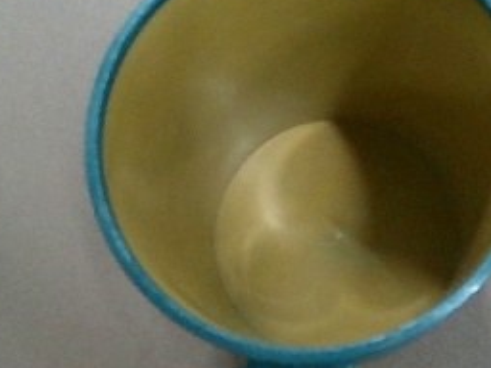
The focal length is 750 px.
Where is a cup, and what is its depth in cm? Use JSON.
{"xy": [315, 144], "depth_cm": 21.7}
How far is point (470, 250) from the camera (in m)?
0.17
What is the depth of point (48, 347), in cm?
21.8
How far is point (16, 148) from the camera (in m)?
0.24
